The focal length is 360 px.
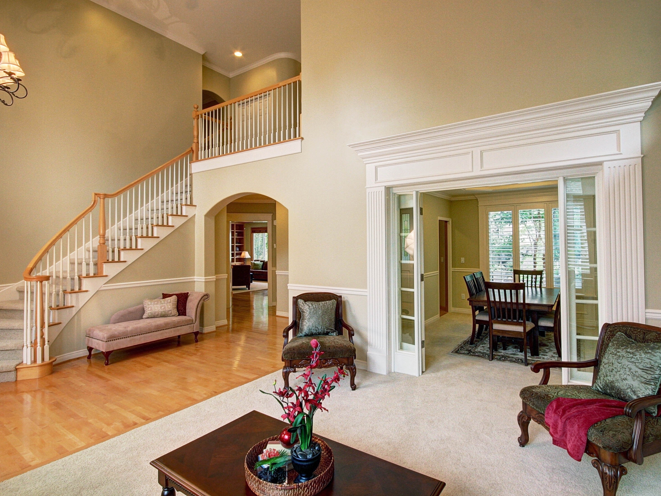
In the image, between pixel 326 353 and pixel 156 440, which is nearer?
pixel 156 440

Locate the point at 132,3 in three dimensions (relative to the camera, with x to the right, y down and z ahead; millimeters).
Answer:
(-3506, -4311, 6267)

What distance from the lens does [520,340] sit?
5493 mm

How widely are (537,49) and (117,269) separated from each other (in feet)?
19.8

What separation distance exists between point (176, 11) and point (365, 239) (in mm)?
5781

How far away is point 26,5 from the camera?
17.1ft

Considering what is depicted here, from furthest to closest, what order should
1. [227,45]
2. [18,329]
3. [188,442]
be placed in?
[227,45] > [18,329] > [188,442]

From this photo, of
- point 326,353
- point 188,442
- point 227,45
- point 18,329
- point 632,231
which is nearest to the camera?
point 188,442

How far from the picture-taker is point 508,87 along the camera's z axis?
11.6ft

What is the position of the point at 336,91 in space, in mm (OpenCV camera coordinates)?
(81, -2040, 4649)

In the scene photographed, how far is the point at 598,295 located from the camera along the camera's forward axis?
10.5 ft

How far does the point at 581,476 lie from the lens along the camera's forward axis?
234cm

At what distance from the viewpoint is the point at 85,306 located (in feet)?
16.6

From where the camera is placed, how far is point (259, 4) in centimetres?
642

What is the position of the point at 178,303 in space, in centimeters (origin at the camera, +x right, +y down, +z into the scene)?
(-248, 90, 577)

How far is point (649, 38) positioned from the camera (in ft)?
9.71

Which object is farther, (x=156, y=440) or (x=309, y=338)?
(x=309, y=338)

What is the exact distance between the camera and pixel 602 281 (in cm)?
312

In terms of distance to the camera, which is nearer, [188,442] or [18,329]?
[188,442]

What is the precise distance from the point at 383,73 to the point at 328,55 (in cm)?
94

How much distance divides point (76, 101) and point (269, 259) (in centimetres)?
502

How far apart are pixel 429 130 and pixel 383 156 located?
61 cm

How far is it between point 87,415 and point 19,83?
3.09 meters
